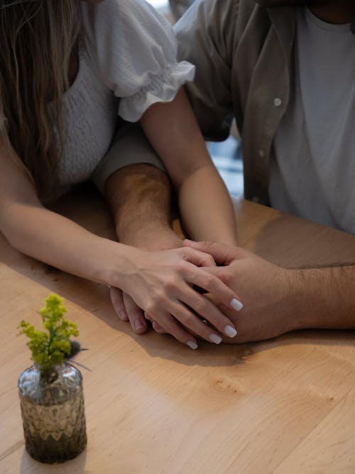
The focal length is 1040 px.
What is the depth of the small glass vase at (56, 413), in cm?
94.6
